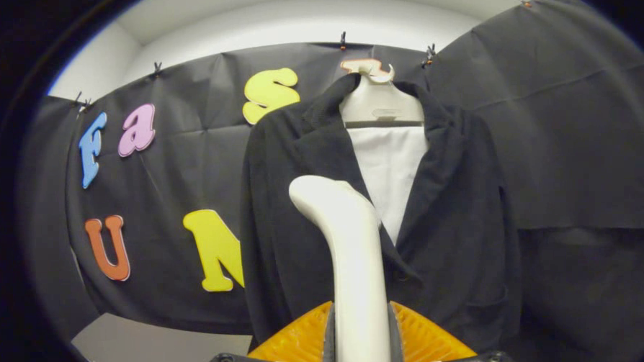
<question>Tell me how far it is between the point at (488, 154) and the cream garment steamer near (353, 286). In cm, please. Answer in JSON.</question>
<answer>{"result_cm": 32.9}</answer>
<question>Compute the depth of the black jacket near (460, 237) in camera coordinates. In cm, please. Answer in JSON.</question>
<answer>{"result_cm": 26.7}</answer>
<question>So how far is the black jacket near (460, 237) from the point at (524, 165), in cm? Answer in JSON.</question>
<answer>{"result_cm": 33.2}</answer>
<question>closer one? the cream garment steamer near (353, 286) / the point at (488, 154)
Answer in JSON.</question>
<answer>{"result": "cream garment steamer near (353, 286)"}</answer>
